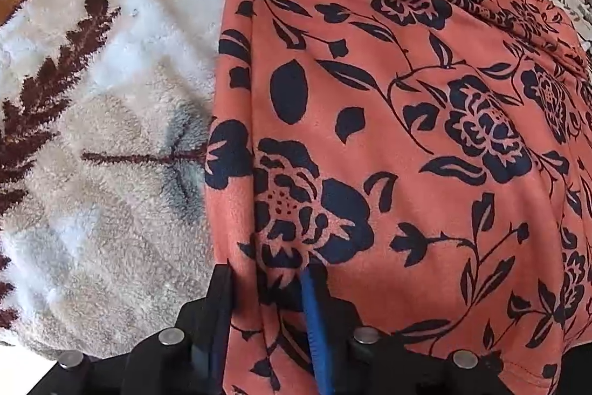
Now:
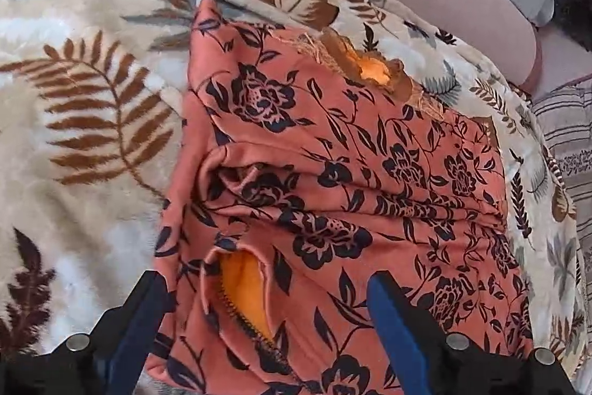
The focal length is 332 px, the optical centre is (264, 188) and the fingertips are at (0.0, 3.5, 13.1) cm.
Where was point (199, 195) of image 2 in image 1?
out of view
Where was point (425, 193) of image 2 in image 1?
[496, 8]
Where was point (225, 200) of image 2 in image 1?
out of view
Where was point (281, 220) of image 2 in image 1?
out of view
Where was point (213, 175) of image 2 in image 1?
out of view
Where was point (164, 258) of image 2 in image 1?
out of view
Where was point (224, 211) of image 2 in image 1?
out of view
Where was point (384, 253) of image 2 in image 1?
[469, 28]
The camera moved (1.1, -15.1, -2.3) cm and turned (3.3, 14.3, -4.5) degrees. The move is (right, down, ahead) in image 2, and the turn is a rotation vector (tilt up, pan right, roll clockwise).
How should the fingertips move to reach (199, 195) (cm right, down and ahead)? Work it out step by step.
In image 1: out of view, so can't triangulate
Depth by eye ≈ 21.1 cm
Right of the camera = (x − centre x) × depth ÷ focal length = (199 − 264) × 21.1 ÷ 332 = -4.1 cm
Down from the camera = (y − centre y) × depth ÷ focal length = (195 − 188) × 21.1 ÷ 332 = 0.4 cm
Offset = (right, down, depth) − fingertips = (-4.1, 0.4, 21.1) − (0.0, 3.5, 13.1) = (-4.1, -3.1, 8.0) cm
Would the fingertips close on that exact spot? no
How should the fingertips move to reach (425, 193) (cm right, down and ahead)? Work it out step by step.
In image 1: (496, 8)
Lens distortion: too large to triangulate
Depth by eye ≈ 30.8 cm
Right of the camera ≈ 16.3 cm
Down from the camera ≈ 0.5 cm
Offset = (right, down, depth) − fingertips = (16.3, 0.5, 30.8) − (0.0, 3.5, 13.1) = (16.3, -3.0, 17.7) cm
Would the fingertips close on that exact spot? no
